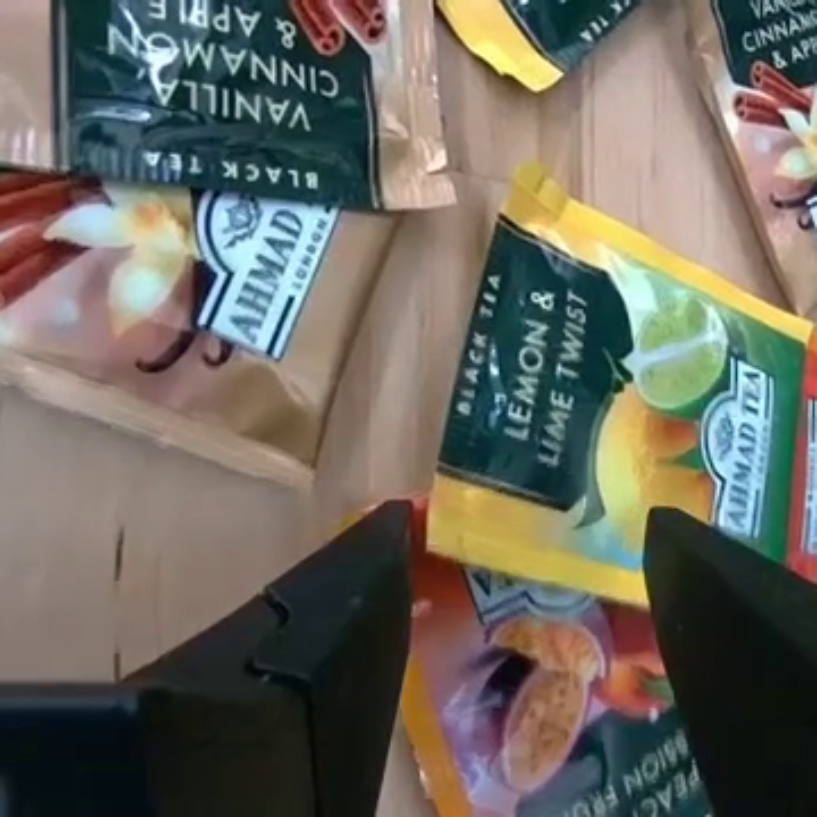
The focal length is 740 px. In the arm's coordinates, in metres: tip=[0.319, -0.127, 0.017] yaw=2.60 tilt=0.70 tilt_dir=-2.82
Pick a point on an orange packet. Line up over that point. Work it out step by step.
Orange packet: pixel (520, 684)
Going straight down, the gripper lands at: (511, 542)
Offset right in the picture ≈ 0.005 m
Offset up in the picture ≈ -0.022 m
Picture right, in the arm's axes = (cos(yaw), sin(yaw)) = (cos(2.60), sin(2.60)) = (-0.857, 0.516)
Picture up, in the arm's axes = (-sin(yaw), cos(yaw)) = (-0.516, -0.857)
Move = offset right × picture right + offset up × picture up = 0.005 × (-0.857, 0.516) + (-0.022) × (-0.516, -0.857) = (0.007, 0.021) m
Target = tip + move = (0.319, -0.127) + (0.007, 0.021) = (0.326, -0.106) m
Length of the move = √(0.007² + 0.021²) = 0.022 m
Lined up to begin with (within 0.02 m)? 0.022 ≥ 0.02, so no
